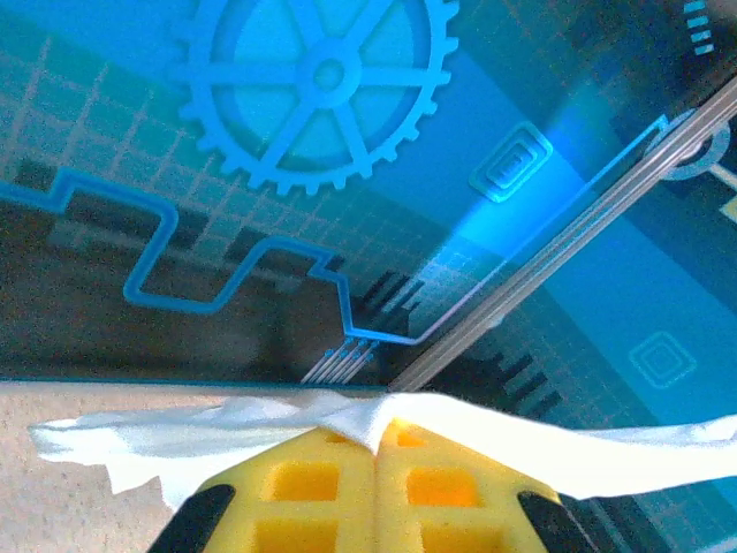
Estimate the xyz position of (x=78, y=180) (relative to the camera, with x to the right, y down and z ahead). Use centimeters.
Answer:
(-26.3, -8.7, 40.3)

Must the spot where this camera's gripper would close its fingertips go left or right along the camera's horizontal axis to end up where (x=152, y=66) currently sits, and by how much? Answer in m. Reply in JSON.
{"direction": "left", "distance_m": 0.178}

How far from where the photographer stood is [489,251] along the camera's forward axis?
79.8 cm

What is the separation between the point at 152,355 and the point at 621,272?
2.556 feet

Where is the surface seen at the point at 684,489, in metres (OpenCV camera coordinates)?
(0.483, 0.325, 0.677)

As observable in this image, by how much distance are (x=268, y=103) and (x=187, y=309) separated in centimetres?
29.9

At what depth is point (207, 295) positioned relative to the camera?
1.911 ft

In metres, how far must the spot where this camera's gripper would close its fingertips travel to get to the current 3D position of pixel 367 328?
0.73

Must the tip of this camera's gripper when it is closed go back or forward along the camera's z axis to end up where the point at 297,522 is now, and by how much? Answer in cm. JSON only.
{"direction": "back", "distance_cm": 3.6}

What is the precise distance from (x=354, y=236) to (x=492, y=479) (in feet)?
1.85

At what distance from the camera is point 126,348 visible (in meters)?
0.59

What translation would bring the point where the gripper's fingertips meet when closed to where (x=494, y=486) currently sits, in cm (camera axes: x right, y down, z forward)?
(1.7, -0.4, -3.0)

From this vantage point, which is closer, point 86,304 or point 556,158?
point 86,304

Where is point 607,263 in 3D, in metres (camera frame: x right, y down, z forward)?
(0.435, -0.023, 0.810)

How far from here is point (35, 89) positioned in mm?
340

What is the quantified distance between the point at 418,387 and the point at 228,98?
78.4 centimetres

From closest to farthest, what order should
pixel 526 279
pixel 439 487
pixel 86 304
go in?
1. pixel 439 487
2. pixel 86 304
3. pixel 526 279

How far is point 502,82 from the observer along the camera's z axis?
53.0 centimetres

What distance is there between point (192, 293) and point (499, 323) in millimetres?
617

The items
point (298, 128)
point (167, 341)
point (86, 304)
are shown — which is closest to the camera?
point (298, 128)

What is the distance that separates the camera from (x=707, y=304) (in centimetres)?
69.8

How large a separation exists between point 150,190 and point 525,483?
461 millimetres

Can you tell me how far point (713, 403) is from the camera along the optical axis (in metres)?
0.67

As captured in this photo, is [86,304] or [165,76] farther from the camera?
[86,304]

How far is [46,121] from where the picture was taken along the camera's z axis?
35.9cm

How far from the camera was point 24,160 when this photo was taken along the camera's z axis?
0.37 meters
